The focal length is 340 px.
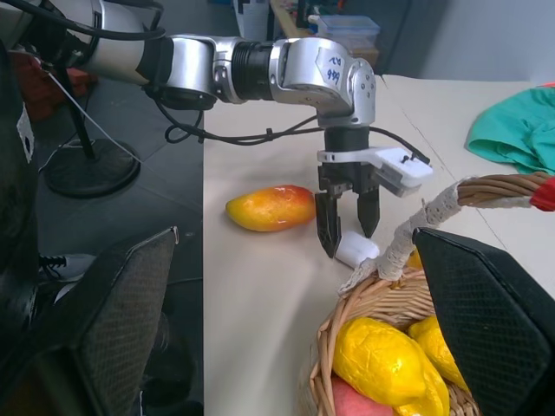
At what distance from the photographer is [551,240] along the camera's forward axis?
455mm

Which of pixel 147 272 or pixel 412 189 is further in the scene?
pixel 412 189

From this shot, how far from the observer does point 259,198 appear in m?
0.39

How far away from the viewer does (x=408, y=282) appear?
0.901 feet

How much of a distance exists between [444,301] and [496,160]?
0.60 meters

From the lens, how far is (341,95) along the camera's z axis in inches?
11.80

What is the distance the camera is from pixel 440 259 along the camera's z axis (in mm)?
87

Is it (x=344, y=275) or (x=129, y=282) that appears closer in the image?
(x=129, y=282)

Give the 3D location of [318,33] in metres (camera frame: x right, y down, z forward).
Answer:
(0.167, -0.626, 1.224)

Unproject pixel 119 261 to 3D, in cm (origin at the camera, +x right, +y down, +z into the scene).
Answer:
(-3.2, 1.1, 7.1)

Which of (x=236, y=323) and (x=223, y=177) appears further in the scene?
(x=223, y=177)

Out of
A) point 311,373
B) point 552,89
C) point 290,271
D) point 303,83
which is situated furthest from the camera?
point 552,89

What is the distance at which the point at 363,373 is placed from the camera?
0.24 metres

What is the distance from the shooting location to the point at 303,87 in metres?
0.30

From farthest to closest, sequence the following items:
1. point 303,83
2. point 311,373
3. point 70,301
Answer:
point 303,83, point 311,373, point 70,301

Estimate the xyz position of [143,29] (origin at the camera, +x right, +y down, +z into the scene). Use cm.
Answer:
(-11.6, -16.0, 30.5)

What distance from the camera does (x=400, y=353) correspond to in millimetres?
234

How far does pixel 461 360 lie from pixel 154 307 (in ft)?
0.24

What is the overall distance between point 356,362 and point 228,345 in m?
0.13

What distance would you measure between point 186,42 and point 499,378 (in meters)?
0.34

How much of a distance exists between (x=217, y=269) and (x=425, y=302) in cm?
20.8

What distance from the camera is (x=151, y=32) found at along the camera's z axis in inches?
11.82
